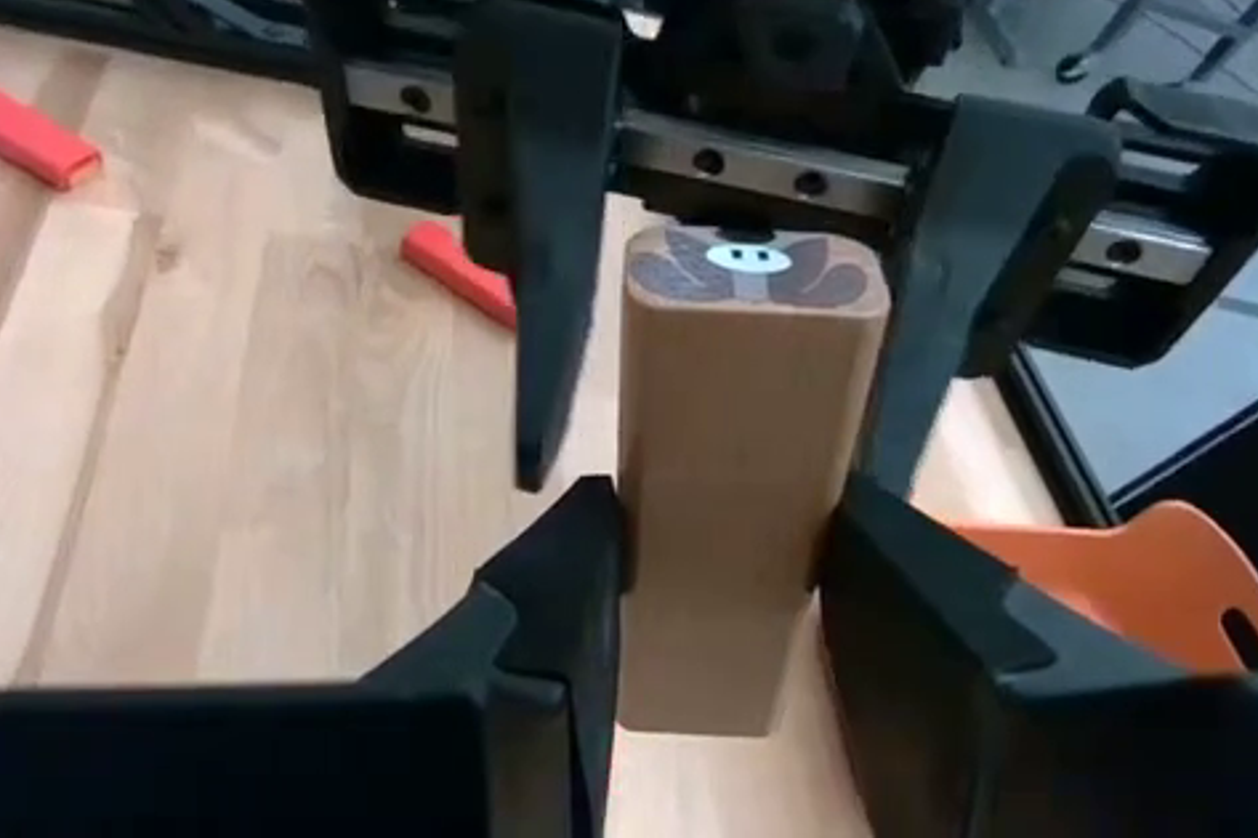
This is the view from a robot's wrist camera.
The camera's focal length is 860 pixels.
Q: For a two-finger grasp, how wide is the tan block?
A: 2.5 centimeters
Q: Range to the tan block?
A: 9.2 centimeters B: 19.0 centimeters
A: A
